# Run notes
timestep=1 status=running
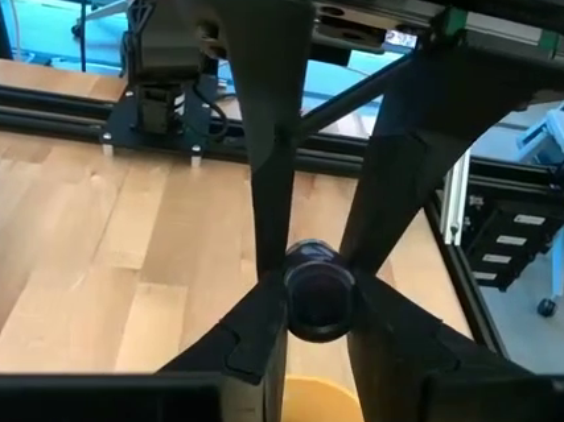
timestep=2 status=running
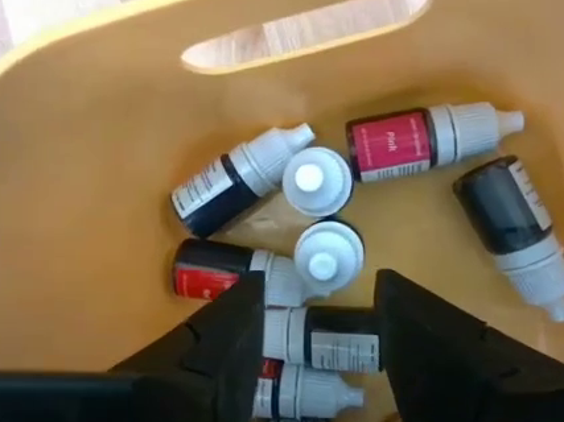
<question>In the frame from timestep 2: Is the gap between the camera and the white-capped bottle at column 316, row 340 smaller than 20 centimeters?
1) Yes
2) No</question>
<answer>1)</answer>
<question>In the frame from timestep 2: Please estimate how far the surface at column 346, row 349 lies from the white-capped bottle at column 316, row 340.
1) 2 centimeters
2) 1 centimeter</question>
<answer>2)</answer>
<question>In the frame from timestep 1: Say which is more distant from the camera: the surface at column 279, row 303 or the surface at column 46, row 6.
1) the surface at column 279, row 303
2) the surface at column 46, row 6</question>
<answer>2)</answer>
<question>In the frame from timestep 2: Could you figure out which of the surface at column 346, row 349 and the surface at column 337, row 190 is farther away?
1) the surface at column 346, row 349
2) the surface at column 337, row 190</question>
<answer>1)</answer>
